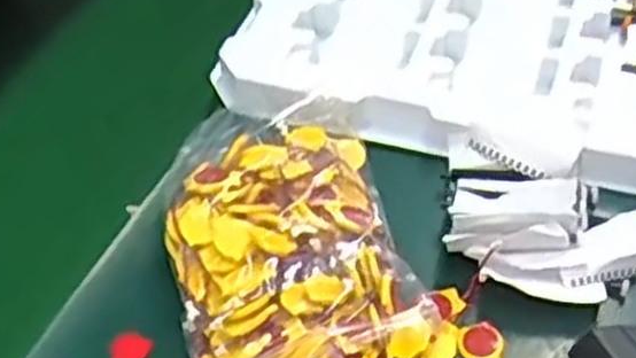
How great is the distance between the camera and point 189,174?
436mm

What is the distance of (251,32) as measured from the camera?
0.515m

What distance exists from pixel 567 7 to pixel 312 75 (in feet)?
0.511

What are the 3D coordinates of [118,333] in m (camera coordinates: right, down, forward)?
(-0.086, 0.068, 0.413)

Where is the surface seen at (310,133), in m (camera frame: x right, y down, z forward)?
(-0.003, -0.022, 0.466)

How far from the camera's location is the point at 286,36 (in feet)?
1.698

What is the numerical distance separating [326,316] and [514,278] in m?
0.086

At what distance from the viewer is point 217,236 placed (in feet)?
1.358

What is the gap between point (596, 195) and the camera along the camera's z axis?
1.474 feet

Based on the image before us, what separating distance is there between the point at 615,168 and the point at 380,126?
0.125 m

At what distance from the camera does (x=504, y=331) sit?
0.403m

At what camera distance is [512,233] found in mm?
405

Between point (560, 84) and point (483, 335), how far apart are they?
16.0cm

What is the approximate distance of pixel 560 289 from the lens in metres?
0.399

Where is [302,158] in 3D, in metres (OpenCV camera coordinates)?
(-0.007, -0.009, 0.458)

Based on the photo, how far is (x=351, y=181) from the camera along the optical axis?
446 mm

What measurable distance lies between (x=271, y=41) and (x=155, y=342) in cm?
18.3
